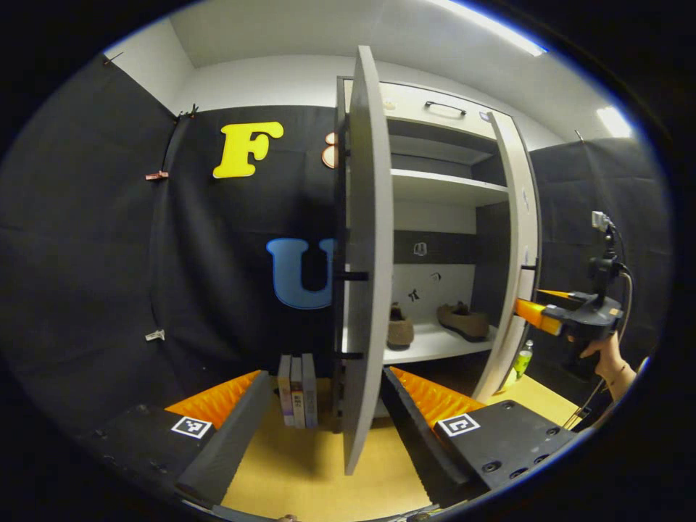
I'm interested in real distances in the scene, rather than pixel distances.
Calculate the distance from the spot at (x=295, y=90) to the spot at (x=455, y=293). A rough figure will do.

Measured point to point, the spot at (x=295, y=90) and the spot at (x=455, y=293) are 1192 millimeters apart.

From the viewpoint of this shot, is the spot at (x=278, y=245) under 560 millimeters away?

No.

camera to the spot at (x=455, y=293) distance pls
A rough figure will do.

In camera coordinates, the spot at (x=455, y=293) has a depth of 790 millimeters.

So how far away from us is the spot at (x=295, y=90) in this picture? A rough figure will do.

The camera's distance to the spot at (x=295, y=90) comes out to 768 millimeters.

